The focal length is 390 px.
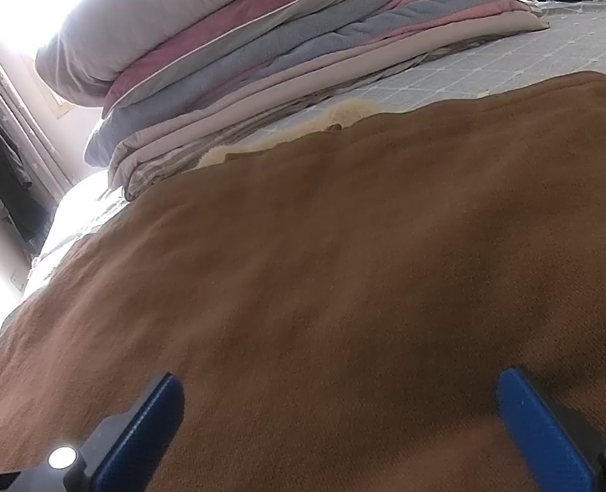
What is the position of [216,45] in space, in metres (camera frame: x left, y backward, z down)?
(0.158, -0.604, -0.352)

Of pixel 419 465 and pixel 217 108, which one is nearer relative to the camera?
pixel 419 465

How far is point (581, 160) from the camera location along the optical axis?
136mm

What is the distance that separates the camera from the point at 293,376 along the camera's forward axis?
0.13 meters

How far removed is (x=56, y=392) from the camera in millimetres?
186

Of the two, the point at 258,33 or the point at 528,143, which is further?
the point at 258,33

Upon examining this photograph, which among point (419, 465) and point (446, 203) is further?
point (446, 203)

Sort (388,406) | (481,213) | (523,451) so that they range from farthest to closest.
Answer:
(481,213)
(388,406)
(523,451)

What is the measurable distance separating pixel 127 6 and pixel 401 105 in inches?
20.10

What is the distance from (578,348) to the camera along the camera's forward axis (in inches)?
3.43

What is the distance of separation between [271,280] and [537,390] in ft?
0.40

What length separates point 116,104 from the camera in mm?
669

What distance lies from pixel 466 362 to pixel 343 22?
627 millimetres

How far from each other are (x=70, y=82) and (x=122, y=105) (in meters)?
0.13

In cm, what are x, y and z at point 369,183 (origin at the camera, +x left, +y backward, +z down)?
(-3.5, -20.3, -3.4)

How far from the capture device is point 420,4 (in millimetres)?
529

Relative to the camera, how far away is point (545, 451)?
6.6 centimetres

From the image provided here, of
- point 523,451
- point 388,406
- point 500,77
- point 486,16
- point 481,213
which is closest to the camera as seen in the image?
point 523,451

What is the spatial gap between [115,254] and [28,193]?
94.72 inches

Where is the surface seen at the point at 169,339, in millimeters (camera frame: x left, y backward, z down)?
(65, -174, 44)

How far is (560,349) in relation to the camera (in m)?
0.09

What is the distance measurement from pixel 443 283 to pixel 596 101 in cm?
15.2

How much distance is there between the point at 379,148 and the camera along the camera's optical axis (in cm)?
22.6
